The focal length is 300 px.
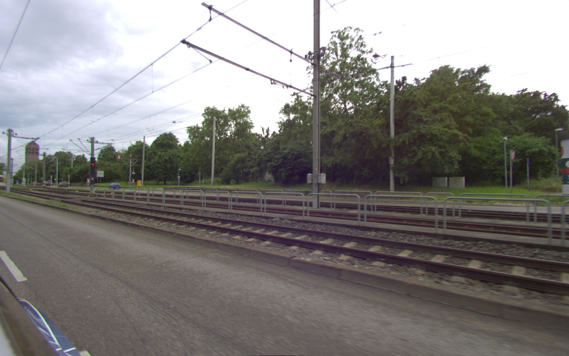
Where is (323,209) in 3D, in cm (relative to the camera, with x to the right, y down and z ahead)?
(205, 148, 1398)

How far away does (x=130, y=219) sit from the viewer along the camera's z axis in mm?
9595

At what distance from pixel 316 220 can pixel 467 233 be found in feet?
14.1

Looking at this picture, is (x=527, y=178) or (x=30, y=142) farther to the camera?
(x=30, y=142)

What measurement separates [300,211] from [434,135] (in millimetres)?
16168

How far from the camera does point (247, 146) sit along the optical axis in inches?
2110

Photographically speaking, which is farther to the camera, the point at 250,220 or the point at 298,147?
the point at 298,147

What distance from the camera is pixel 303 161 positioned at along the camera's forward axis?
32293 millimetres

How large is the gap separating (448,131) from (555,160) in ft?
35.7

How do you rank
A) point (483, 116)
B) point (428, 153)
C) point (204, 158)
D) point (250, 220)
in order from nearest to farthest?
1. point (250, 220)
2. point (428, 153)
3. point (483, 116)
4. point (204, 158)

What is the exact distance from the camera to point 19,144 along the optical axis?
36.8 meters

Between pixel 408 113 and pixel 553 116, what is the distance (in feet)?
97.4

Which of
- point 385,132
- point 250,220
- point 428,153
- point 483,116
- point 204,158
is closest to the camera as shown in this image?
point 250,220

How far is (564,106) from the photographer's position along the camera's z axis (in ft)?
131

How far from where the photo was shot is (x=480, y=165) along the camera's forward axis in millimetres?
28207

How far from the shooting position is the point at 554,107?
131 feet

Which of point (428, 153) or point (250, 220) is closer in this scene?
point (250, 220)

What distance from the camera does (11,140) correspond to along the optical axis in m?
36.3

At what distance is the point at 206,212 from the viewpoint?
537 inches

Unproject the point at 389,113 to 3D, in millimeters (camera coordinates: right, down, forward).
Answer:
(9374, -5323, 25338)

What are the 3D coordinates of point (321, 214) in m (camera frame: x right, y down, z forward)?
(1.63, 1.41, 11.52)

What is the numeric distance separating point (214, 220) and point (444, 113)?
22940 mm

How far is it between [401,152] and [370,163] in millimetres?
2798
